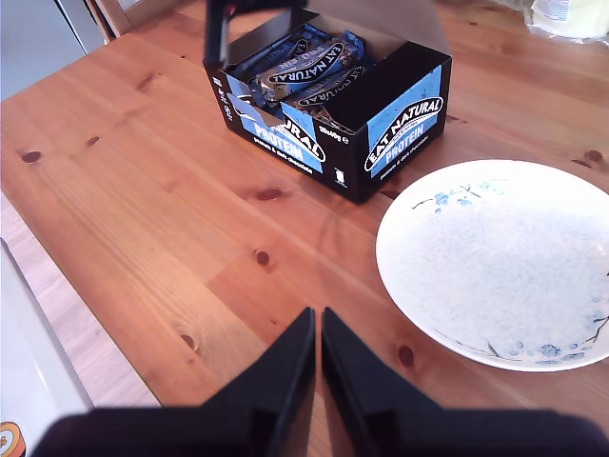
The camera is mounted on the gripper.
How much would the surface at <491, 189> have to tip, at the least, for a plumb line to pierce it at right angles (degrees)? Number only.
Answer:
47
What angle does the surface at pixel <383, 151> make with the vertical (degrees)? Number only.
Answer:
1
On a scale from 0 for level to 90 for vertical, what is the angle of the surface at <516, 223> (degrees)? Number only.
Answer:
5
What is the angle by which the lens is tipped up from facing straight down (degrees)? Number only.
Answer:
41
